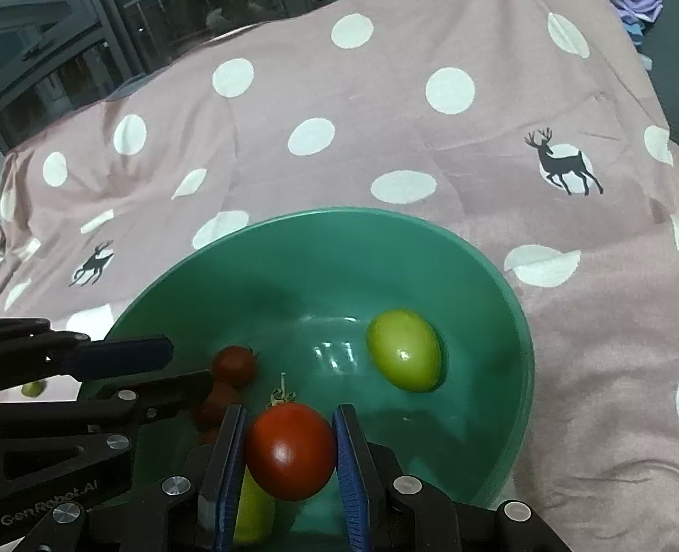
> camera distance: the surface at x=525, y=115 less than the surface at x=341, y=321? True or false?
false
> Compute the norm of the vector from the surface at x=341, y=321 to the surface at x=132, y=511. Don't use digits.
one hundred eighty-nine millimetres
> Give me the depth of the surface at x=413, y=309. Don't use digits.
two hundred thirteen millimetres
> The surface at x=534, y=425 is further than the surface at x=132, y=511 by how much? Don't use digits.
one hundred twelve millimetres
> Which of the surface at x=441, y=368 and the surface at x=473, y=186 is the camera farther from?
the surface at x=473, y=186
